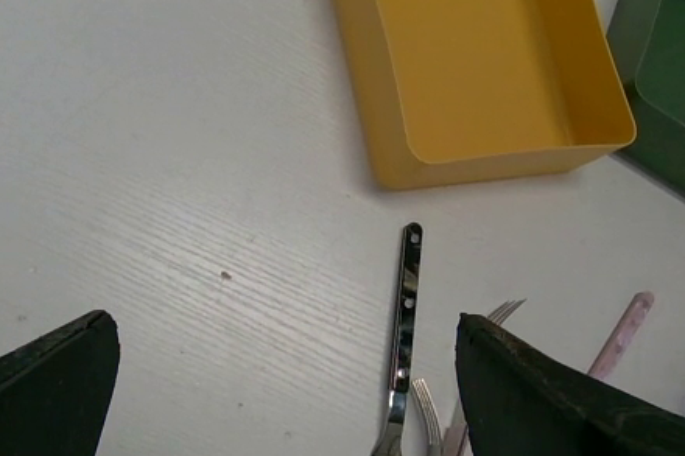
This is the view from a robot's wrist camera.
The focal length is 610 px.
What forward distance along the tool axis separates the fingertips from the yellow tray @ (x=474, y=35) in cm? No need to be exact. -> Around 36 centimeters to go.
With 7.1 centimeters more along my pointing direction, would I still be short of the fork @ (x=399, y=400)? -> yes
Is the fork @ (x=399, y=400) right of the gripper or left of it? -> Right, that's it.
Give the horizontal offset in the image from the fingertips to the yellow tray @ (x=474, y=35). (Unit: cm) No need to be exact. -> 13 centimeters right to line up with the yellow tray @ (x=474, y=35).
